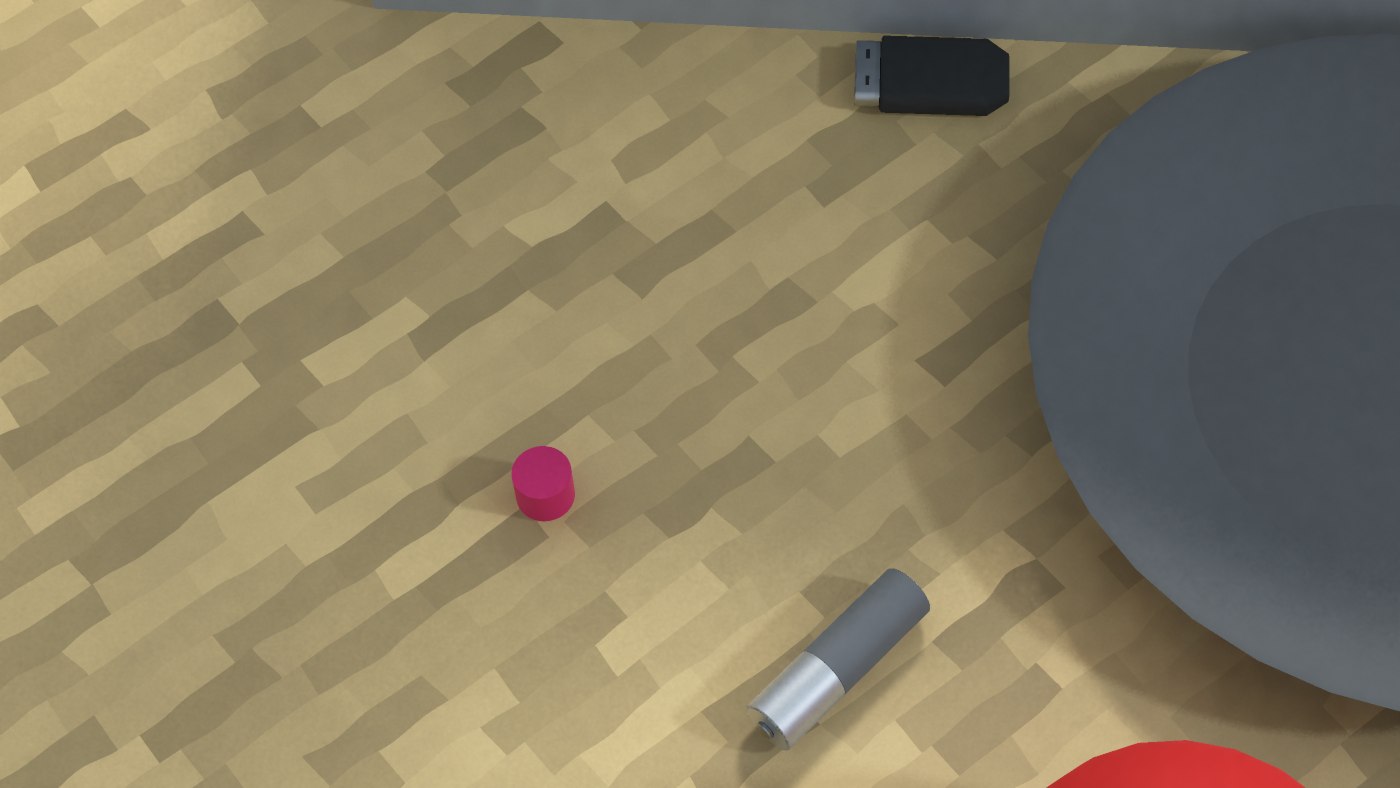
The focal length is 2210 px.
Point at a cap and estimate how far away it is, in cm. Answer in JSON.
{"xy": [543, 483], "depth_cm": 54.7}
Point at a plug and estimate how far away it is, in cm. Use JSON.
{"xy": [931, 75], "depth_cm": 61.5}
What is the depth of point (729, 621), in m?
0.541
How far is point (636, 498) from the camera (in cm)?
55.9
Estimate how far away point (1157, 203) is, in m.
0.584
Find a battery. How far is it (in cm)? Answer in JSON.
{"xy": [838, 659], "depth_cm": 52.0}
